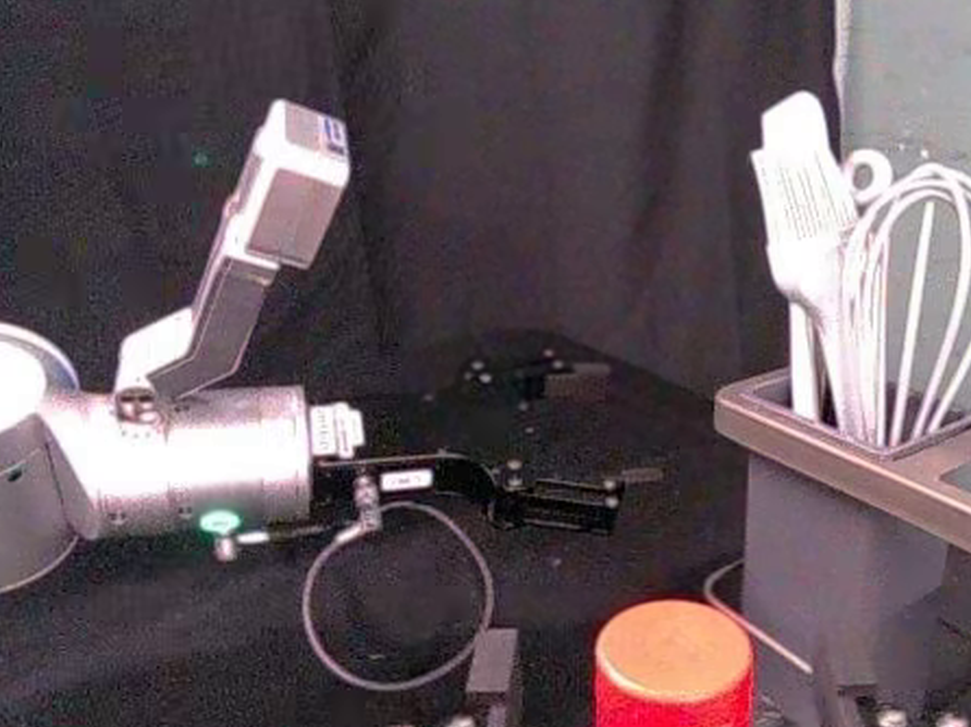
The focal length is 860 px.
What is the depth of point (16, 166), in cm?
62.9
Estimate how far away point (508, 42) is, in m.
0.78
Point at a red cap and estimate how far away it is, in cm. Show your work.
Location: (673, 697)
Edges: (593, 701), (752, 701)
Apparent size = 752 − 593 = 159 px
Physical size ≈ 2.9 cm
Depth = focal length × physical size / apparent size = 860 × 2.9 / 159 = 15.7 cm
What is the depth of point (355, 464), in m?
0.36
